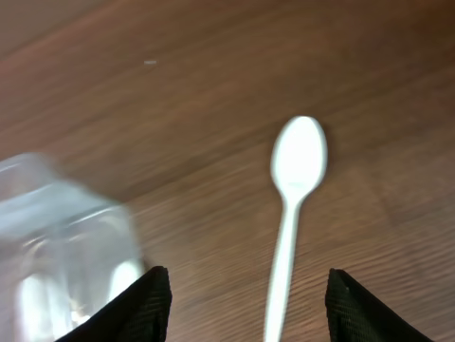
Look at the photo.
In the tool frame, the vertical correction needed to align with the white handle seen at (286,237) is 7.2 centimeters down.
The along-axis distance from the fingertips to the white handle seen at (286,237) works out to 11.9 centimeters.
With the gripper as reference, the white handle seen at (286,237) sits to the right.
